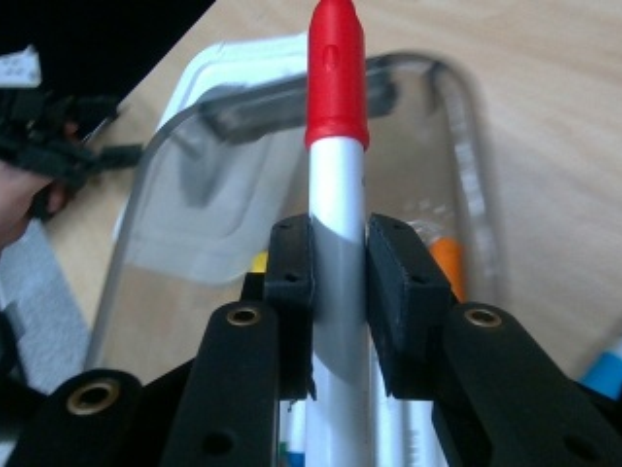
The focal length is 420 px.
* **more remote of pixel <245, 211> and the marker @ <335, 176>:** pixel <245, 211>
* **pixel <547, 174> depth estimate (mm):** 263
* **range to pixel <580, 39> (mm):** 288
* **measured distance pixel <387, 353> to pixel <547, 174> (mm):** 230
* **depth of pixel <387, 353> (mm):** 82
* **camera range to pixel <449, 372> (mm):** 66
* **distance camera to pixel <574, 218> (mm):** 247
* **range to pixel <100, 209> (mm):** 422
